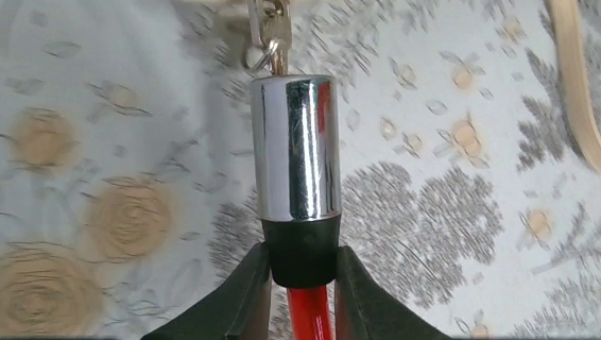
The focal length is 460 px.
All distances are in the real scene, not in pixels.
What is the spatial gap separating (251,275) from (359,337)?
42 millimetres

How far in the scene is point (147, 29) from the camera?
0.16 meters

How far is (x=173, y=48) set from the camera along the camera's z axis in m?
0.17

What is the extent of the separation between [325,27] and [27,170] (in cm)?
11.8

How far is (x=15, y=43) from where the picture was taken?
15.1cm

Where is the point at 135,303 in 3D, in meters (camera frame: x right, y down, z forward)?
(-0.061, 0.049, 0.167)

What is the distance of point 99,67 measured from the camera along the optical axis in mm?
158

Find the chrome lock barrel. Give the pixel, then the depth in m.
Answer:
(295, 153), 0.124 m

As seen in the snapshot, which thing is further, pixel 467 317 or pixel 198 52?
pixel 467 317

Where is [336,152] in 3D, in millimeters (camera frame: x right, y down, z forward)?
(10, -5, 131)

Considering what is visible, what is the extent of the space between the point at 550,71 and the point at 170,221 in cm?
18.0

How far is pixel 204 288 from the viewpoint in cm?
17.4

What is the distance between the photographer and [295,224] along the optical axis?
12.6cm

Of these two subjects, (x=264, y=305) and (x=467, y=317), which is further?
(x=467, y=317)

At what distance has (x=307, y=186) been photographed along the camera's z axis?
0.411 ft

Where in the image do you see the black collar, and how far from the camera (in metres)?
(305, 254), 0.128 metres

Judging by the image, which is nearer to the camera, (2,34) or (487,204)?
(2,34)

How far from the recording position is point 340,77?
0.597 ft
